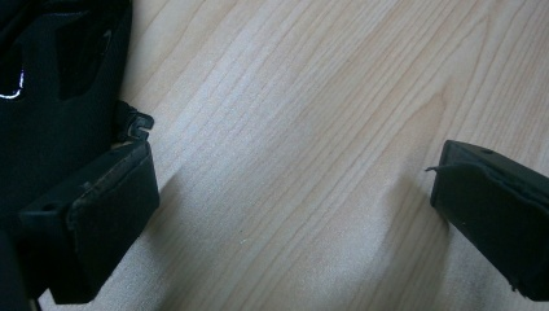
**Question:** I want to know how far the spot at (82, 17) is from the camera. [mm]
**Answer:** 106 mm

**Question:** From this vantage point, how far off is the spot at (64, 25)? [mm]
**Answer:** 105 mm

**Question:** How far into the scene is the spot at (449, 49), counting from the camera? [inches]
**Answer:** 4.8 in

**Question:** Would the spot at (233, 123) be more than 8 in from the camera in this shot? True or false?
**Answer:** false

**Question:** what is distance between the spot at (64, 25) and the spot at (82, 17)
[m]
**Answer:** 0.007 m

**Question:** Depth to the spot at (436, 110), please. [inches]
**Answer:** 4.3 in

